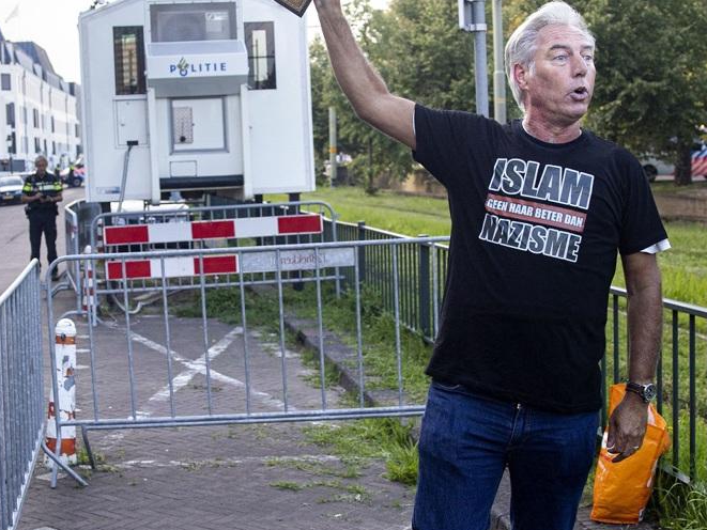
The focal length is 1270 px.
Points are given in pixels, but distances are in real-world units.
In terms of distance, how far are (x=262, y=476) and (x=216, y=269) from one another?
251 cm

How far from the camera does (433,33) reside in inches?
1620

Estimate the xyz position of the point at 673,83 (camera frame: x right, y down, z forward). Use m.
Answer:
(7.62, -4.32, 30.95)

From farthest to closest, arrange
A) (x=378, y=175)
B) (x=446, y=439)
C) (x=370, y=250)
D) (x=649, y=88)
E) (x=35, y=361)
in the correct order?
(x=378, y=175) > (x=649, y=88) > (x=370, y=250) > (x=35, y=361) > (x=446, y=439)

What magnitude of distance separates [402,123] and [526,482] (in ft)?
3.77

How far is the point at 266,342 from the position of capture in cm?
1197

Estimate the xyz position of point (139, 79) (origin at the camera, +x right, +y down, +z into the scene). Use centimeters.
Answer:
(-263, -228, 1558)

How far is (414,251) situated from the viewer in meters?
10.3

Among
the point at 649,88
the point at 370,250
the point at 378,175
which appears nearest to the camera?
the point at 370,250

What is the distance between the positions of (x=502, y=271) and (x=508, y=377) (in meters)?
0.31

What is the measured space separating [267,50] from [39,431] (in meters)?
9.73

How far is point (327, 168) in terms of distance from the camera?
207ft

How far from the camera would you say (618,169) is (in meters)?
3.83

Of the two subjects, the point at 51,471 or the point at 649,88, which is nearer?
the point at 51,471

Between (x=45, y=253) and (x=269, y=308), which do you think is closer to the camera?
(x=269, y=308)

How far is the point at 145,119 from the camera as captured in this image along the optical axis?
15.6 m

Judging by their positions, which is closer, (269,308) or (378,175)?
(269,308)

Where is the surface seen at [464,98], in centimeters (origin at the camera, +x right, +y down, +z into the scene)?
(342, -513, 3965)

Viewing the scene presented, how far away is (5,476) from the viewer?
16.8 ft

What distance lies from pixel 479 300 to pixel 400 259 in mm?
6882

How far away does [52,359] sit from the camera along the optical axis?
23.3ft

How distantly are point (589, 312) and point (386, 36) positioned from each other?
42.3 metres

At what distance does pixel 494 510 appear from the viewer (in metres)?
6.03
